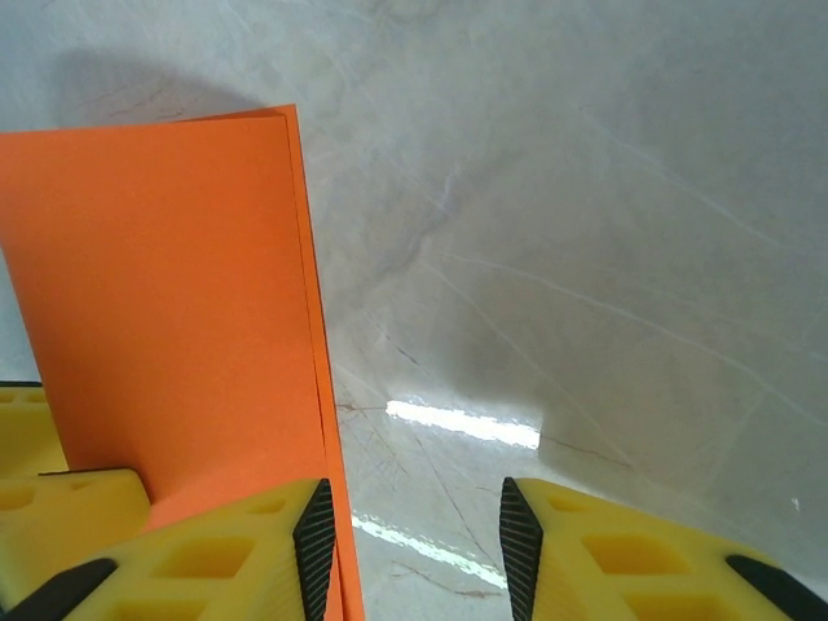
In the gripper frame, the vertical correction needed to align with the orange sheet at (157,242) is 34 millimeters up.
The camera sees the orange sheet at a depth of 122 millimeters.
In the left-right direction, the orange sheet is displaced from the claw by 62 millimeters left.
